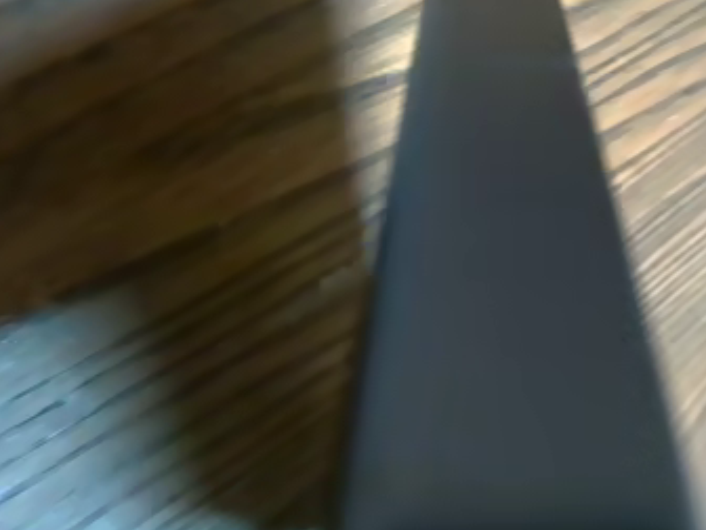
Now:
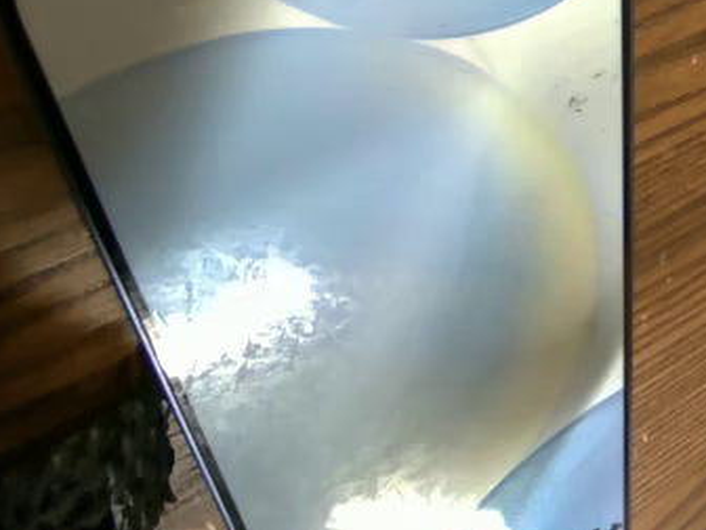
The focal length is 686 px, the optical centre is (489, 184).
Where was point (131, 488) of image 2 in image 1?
on the gripper
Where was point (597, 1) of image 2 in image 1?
moved
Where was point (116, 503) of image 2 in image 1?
on the gripper
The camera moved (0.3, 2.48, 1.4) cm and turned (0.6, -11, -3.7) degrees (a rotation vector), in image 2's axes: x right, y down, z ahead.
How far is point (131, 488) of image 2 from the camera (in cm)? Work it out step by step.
Same point in image 1: it moves with the camera, so can't triangulate
Depth by eye ≈ 8.8 cm
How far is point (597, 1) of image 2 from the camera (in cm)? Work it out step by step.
Same point in image 1: it moved, so can't triangulate
Depth by eye ≈ 10.1 cm
